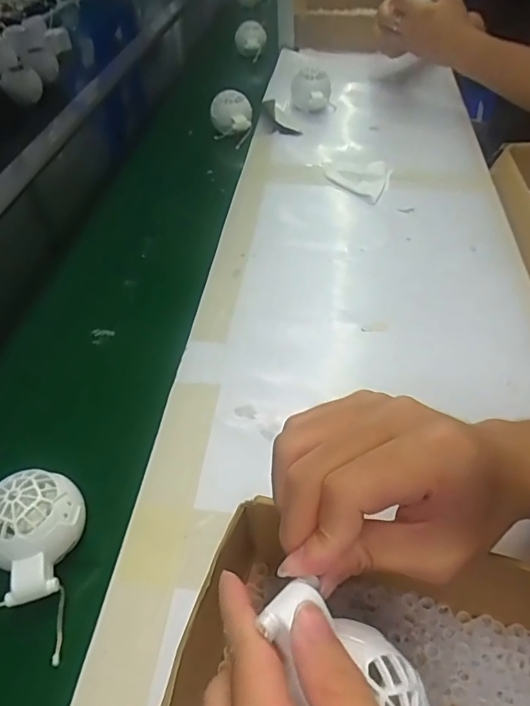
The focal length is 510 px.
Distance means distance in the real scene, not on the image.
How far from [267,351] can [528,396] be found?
0.24 meters

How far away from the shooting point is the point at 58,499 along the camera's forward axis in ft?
1.09

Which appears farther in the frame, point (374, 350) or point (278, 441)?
point (374, 350)

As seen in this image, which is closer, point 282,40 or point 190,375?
point 190,375

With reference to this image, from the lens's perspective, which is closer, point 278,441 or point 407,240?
point 278,441

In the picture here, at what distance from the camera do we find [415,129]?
2.587ft

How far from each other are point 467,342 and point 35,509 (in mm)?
388

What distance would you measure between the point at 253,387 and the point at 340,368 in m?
0.08

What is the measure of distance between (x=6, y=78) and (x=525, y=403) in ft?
3.09

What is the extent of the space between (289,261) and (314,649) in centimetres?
43.8

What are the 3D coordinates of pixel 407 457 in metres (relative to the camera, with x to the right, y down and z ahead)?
(0.054, 0.039, 0.193)

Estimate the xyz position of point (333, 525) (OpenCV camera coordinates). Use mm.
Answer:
(26, 66, 195)

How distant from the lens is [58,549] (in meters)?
0.33

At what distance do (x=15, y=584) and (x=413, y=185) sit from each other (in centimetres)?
61.8

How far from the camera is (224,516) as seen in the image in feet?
1.18

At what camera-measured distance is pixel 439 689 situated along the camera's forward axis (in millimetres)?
280

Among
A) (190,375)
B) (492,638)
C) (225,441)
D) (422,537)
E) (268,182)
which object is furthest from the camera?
(268,182)

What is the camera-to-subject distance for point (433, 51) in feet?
2.61

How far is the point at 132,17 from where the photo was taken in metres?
1.97

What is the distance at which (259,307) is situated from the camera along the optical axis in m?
0.51

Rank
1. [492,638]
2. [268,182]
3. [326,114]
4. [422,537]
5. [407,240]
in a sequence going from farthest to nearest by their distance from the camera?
1. [326,114]
2. [268,182]
3. [407,240]
4. [492,638]
5. [422,537]

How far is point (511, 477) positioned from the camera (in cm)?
23.8

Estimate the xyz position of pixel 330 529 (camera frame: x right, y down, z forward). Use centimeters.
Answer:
(2.5, 6.7, 19.6)
